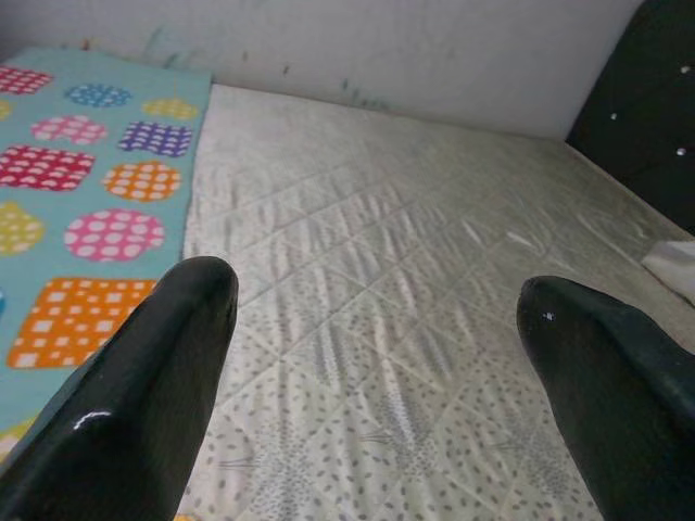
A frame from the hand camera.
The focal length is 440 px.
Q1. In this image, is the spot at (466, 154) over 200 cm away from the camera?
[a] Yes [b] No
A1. b

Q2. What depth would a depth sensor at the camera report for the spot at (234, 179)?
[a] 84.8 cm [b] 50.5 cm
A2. a

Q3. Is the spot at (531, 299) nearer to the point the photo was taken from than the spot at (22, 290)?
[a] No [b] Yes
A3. b

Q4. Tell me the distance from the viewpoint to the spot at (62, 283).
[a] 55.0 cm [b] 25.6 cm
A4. a

